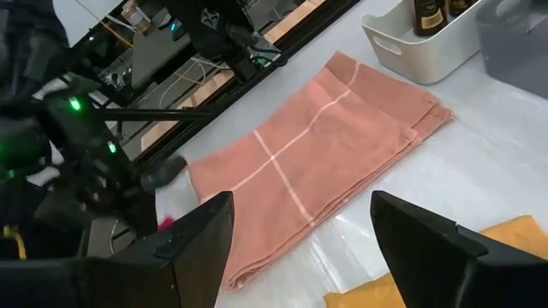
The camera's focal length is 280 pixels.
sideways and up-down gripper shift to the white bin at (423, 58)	17.2 centimetres right; 4.7 centimetres up
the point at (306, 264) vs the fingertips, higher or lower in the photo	lower
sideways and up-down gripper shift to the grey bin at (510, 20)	27.7 centimetres right; 9.3 centimetres up
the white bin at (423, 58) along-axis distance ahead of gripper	27.8 centimetres
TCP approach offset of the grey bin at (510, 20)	28.6 centimetres
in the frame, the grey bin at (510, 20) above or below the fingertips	above
